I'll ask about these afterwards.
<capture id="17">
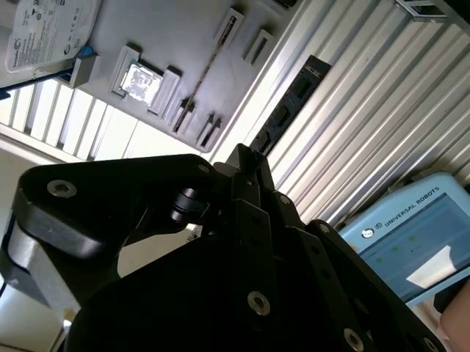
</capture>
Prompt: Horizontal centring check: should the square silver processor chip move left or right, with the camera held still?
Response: right

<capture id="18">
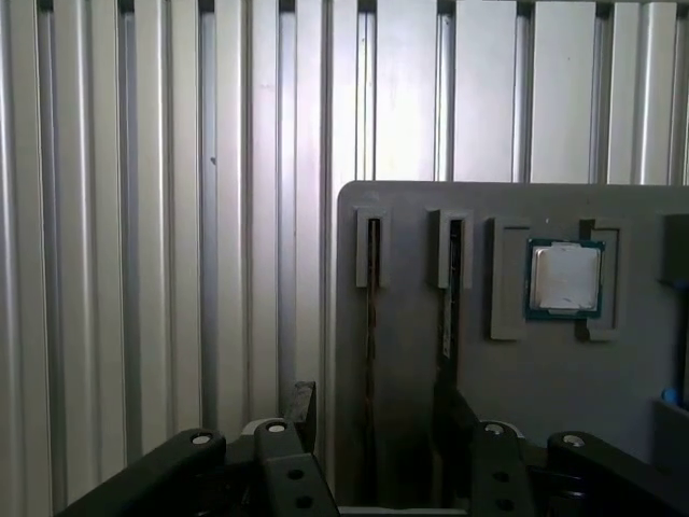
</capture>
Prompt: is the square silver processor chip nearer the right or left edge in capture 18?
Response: right

